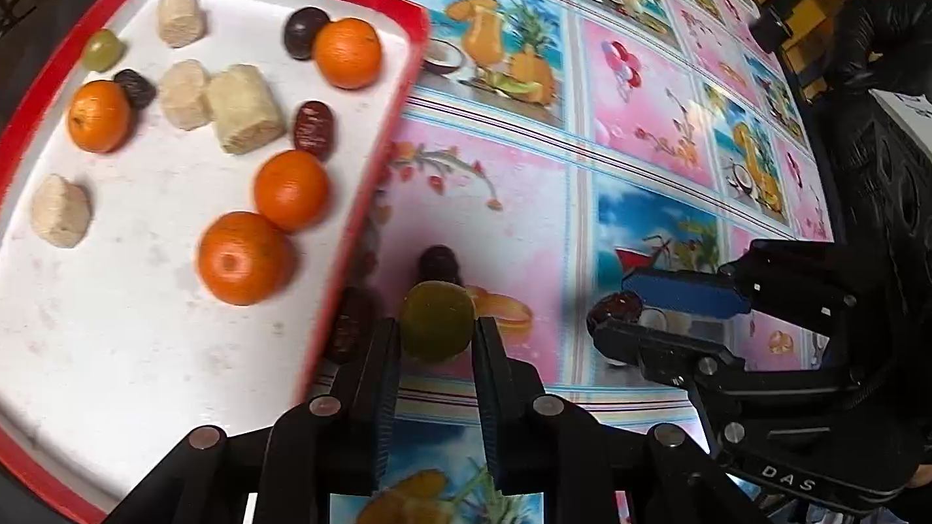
(1) how wide the green grape at (438, 314) is in inches? Round it. Just the number.
Solution: 1
(2) Which of the red-rimmed white plastic tray at (166, 361) or the green grape at (438, 314) is the shorter distance from the camera?
Solution: green grape
(3) How distant is the green grape at (438, 314) from the red-rimmed white plastic tray at (166, 361) in inches? Round it. Just the number.
Solution: 5
